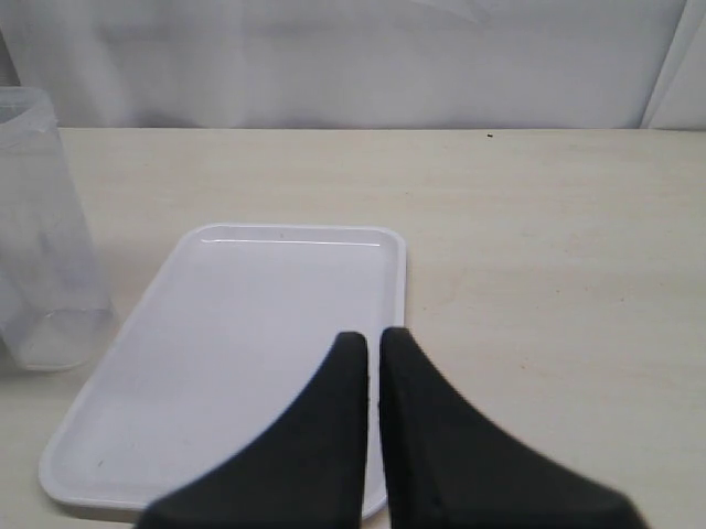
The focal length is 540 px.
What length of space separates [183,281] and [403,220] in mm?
203

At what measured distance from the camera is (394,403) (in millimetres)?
90

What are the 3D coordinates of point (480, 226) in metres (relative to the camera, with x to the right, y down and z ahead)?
(0.117, -0.016, 0.495)

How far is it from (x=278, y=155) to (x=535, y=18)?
0.325 meters

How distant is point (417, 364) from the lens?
9.7 cm

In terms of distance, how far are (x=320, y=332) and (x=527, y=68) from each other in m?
0.432

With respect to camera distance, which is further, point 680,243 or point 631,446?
point 680,243

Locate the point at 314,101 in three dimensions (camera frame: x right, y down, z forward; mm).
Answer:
(-46, -179, 687)

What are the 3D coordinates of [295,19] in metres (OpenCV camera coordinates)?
(-0.065, -0.258, 0.627)

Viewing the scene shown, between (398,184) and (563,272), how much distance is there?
0.200 m

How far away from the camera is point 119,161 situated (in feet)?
2.112

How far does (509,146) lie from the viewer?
64.0 cm

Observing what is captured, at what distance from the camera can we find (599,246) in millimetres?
462

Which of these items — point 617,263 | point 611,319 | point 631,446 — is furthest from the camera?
point 617,263

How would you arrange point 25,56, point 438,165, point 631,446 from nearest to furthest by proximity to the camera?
1. point 631,446
2. point 438,165
3. point 25,56

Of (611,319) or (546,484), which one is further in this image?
(611,319)

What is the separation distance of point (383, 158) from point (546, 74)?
0.707 ft

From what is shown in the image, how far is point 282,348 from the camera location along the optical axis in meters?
0.371

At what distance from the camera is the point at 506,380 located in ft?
1.124

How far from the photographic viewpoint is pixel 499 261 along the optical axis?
1.472 feet

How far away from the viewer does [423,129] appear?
2.279 feet

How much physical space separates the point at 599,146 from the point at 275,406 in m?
0.495

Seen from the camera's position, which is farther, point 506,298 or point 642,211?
point 642,211
